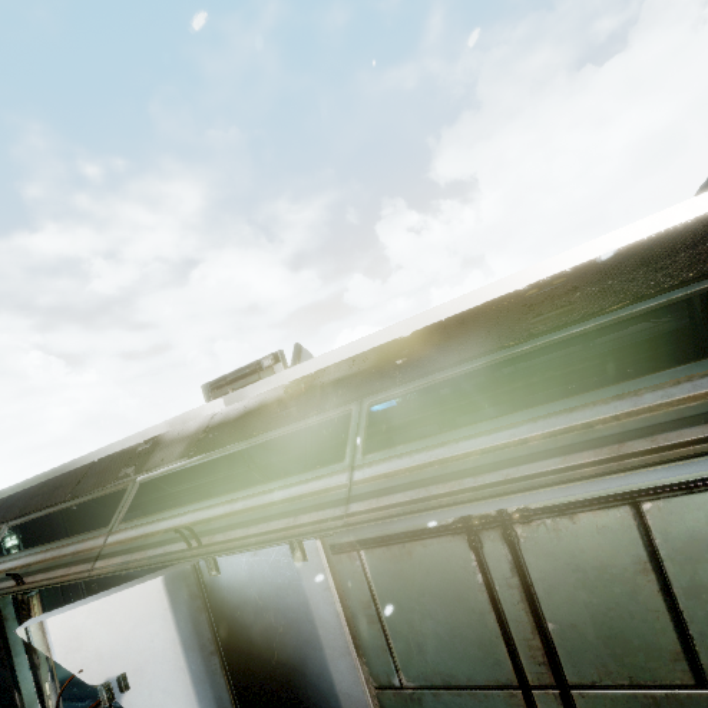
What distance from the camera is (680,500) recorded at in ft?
7.48

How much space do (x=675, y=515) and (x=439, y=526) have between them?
4.20ft

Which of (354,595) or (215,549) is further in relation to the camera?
(215,549)

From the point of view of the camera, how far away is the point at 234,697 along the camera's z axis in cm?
389

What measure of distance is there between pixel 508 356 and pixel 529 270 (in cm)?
221

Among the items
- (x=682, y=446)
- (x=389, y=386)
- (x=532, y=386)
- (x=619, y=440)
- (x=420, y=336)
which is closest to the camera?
(x=682, y=446)

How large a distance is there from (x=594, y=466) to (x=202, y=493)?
15085 millimetres

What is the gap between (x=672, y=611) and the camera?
2.31 meters

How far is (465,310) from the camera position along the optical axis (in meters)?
5.90

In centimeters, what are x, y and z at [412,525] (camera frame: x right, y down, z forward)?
(38, 114, 298)

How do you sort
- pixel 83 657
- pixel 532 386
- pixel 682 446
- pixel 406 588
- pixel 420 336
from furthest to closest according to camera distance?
pixel 532 386, pixel 420 336, pixel 83 657, pixel 406 588, pixel 682 446

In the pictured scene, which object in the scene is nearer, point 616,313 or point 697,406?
point 697,406

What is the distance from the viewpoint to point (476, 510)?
2822 millimetres

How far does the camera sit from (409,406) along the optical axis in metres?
12.9

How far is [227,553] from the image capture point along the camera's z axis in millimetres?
3987

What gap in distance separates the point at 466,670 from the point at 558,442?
62.1 inches

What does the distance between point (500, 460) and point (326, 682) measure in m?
2.29

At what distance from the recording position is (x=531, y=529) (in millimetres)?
2622

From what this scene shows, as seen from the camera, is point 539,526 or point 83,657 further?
point 83,657

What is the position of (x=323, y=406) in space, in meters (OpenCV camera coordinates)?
(-0.39, 0.68, 5.82)

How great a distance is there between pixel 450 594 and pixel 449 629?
25 cm

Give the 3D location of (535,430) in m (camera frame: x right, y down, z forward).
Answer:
(1.25, 0.54, 3.13)

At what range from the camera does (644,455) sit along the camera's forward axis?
2.62 metres
